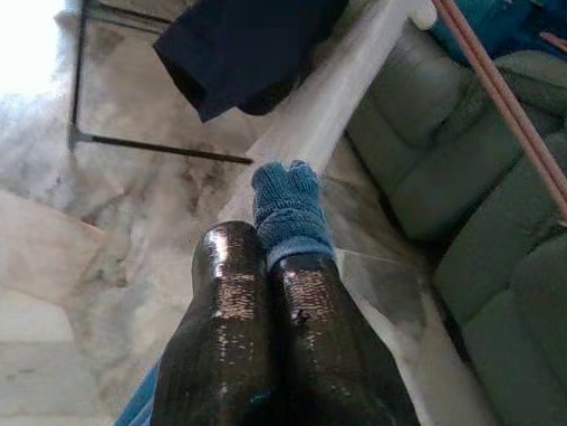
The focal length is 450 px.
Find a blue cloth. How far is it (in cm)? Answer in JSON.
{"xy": [289, 219], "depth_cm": 9.0}
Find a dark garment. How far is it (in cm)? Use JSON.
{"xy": [238, 50], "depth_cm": 51.5}
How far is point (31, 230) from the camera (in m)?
0.912
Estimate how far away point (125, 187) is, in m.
1.074
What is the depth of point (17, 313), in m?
0.797
